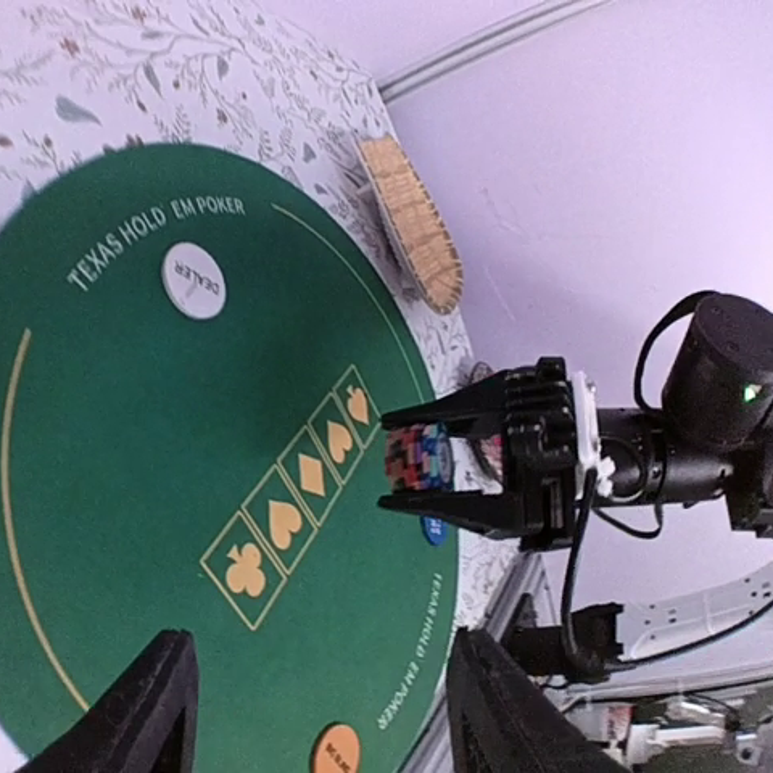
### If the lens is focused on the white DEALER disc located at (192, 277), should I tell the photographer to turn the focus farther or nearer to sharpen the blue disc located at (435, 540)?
farther

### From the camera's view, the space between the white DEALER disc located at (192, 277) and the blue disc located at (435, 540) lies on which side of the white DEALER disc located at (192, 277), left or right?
right

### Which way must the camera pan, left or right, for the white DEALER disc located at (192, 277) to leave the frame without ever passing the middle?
right

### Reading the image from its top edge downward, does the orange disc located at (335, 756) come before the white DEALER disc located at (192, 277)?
no

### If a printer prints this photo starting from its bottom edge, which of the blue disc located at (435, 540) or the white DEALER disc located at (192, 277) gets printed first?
the blue disc

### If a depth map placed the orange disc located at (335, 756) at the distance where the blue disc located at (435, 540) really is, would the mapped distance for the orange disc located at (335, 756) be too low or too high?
too high

